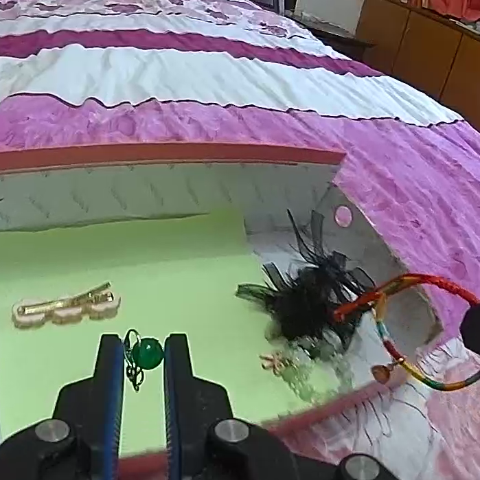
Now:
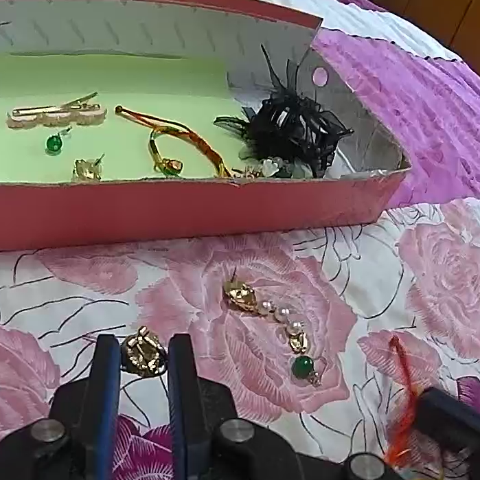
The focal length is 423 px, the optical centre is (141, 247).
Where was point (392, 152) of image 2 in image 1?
[424, 311]
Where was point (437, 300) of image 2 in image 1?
[463, 454]
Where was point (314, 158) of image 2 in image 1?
[343, 323]
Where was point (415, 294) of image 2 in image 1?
[443, 458]
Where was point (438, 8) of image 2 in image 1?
[427, 55]
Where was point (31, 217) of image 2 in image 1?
hidden
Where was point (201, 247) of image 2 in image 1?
hidden
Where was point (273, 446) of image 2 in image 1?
on the gripper
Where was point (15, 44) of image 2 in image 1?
[11, 221]
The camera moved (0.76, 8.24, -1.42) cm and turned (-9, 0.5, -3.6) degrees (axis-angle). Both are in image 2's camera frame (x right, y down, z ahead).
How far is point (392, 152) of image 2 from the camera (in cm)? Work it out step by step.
In image 1: (424, 311)
Lens distortion: too large to triangulate
Estimated depth ~ 25.2 cm
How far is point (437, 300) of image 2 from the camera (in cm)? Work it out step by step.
In image 1: (463, 454)
Lens distortion: too large to triangulate
Estimated depth ~ 22.4 cm
